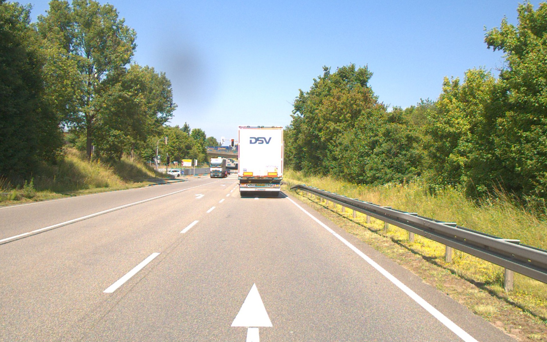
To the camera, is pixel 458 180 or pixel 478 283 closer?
pixel 478 283

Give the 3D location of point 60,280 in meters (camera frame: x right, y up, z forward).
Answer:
(-2.92, -1.44, 6.78)

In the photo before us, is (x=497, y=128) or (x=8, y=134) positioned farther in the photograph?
(x=8, y=134)

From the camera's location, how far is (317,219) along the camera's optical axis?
16.2 meters

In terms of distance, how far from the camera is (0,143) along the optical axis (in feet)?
87.4

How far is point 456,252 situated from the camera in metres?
8.28

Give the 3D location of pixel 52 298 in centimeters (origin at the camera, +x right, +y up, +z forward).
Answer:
(-262, -144, 584)

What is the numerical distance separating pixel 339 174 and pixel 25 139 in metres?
23.7

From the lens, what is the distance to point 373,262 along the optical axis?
8.47 m

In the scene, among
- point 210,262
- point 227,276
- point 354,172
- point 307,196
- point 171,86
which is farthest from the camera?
point 171,86

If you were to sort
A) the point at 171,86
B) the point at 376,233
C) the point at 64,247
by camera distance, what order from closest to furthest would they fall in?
the point at 64,247 < the point at 376,233 < the point at 171,86

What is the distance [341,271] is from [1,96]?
24738 mm

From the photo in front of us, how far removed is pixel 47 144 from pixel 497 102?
92.7ft

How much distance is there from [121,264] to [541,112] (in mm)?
10131

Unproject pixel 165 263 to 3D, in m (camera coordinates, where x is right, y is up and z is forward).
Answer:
(-1.78, -1.45, 8.20)

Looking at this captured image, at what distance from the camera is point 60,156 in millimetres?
37708

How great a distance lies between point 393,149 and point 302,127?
31057mm

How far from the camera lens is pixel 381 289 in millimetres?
6428

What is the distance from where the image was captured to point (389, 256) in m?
8.96

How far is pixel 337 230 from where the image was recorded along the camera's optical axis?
510 inches

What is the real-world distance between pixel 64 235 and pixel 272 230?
4986 millimetres

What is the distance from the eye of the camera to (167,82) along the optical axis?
67.8 meters

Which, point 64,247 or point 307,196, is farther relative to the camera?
point 307,196
